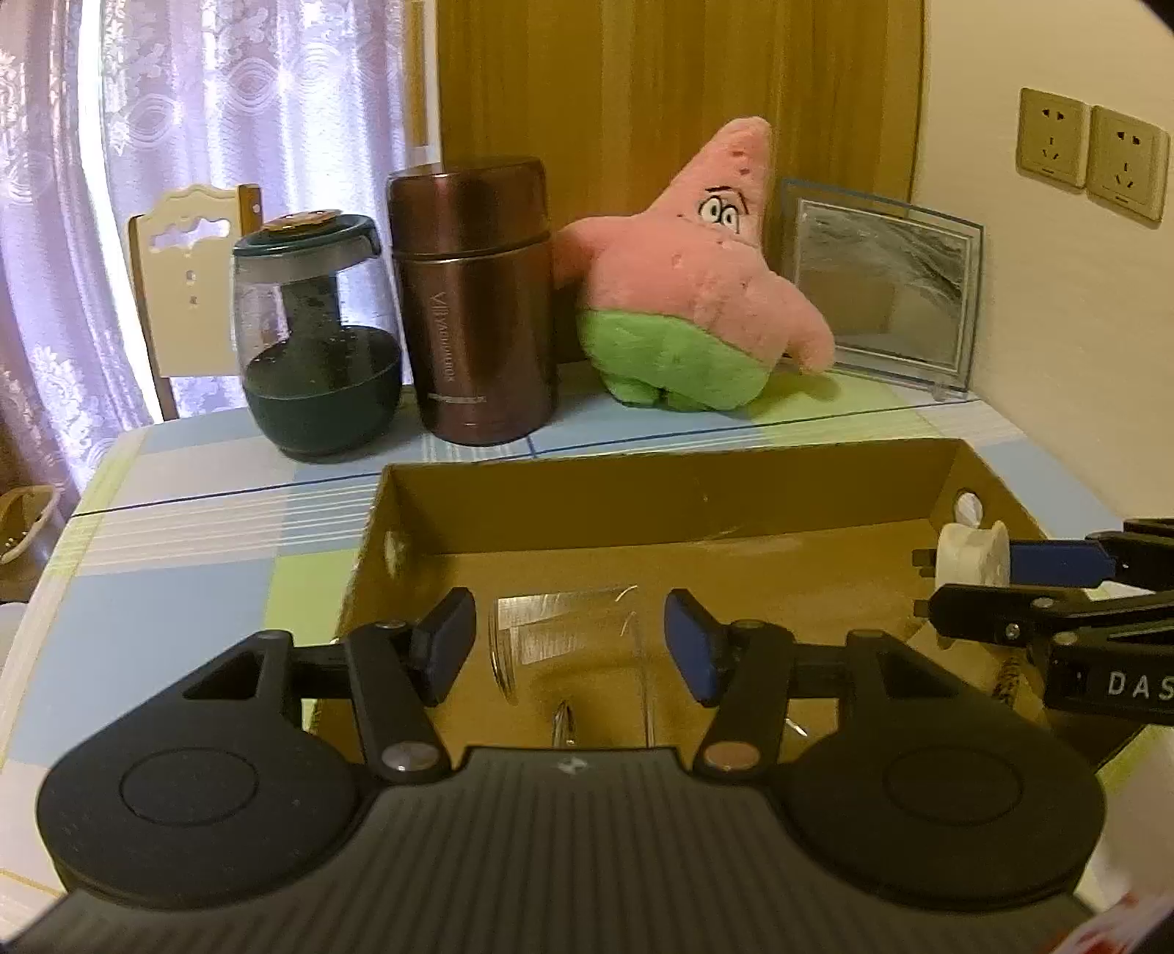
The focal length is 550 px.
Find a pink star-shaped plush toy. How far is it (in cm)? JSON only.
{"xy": [690, 287], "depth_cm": 34.6}
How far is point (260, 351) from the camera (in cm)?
32.5
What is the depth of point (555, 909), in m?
0.038
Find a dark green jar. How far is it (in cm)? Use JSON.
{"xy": [316, 346], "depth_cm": 34.3}
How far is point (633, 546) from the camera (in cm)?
29.8
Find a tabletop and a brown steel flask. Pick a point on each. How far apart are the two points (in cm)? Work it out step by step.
Tabletop: pixel (184, 529), depth ≈ 29.9 cm
Brown steel flask: pixel (474, 301), depth ≈ 33.5 cm
Difference in the image plane ≈ 24.7 cm
Depth difference = 33.5 - 29.9 = 3.6 cm
Straight-line distance = √(difference in the image plane² + depth difference²) = √(24.7² + 3.6²) = 25.0 cm
